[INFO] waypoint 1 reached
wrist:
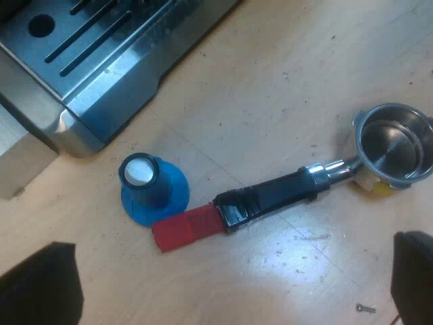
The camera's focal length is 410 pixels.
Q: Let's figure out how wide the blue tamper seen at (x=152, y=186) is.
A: I'd estimate 48 millimeters.
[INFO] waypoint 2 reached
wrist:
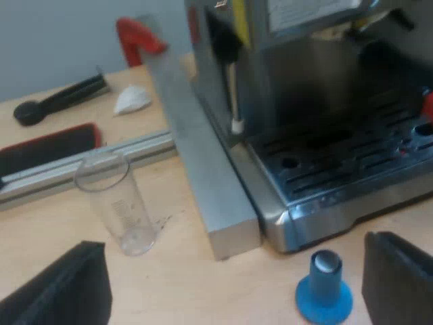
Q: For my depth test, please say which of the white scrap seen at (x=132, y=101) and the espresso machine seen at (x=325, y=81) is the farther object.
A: Probably the white scrap.
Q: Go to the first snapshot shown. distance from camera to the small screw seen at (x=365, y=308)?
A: It's 290 millimeters away.
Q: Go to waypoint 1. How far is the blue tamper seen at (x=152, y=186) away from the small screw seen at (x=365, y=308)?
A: I'd say 172 millimeters.
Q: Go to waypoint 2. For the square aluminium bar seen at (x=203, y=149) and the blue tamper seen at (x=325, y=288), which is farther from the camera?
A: Farther: the square aluminium bar
